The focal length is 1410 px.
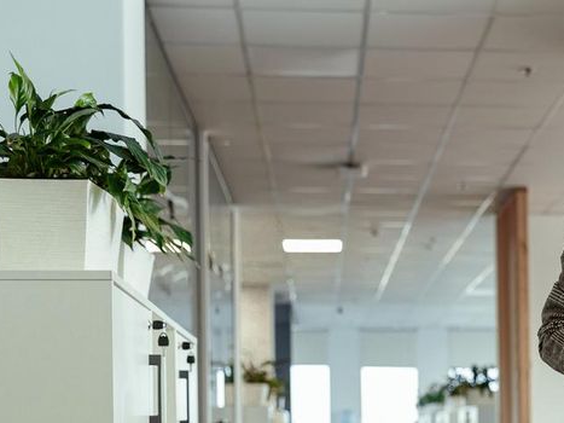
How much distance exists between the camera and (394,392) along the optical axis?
2805 cm

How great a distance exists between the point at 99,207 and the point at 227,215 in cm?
922

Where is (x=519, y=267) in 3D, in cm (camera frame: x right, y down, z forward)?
(203, 48, 1200)

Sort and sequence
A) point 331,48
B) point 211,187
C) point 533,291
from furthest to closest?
point 533,291 > point 211,187 > point 331,48

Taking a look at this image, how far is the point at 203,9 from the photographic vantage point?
634cm

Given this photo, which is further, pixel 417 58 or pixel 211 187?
pixel 211 187

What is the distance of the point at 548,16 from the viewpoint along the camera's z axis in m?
6.39

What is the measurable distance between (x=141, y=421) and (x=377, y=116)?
5985 millimetres

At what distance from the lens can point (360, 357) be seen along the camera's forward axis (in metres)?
27.7

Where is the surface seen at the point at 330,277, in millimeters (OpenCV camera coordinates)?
(623, 848, 18251)

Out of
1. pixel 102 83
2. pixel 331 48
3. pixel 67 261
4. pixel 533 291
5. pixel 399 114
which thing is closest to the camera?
pixel 67 261

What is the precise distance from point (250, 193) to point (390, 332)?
16.4m

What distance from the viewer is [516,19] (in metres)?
6.48

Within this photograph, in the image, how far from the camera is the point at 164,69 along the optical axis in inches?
282

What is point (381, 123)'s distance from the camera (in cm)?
895

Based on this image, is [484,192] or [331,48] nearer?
[331,48]

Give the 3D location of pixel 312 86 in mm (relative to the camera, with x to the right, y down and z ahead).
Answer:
(169, -696, 7895)

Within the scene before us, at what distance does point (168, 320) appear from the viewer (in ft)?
10.8

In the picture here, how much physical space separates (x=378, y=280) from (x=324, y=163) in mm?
8427

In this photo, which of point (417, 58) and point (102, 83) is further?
point (417, 58)

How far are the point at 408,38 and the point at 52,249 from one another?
4337mm

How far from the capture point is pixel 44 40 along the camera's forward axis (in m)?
4.97

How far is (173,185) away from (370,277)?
11.2 m
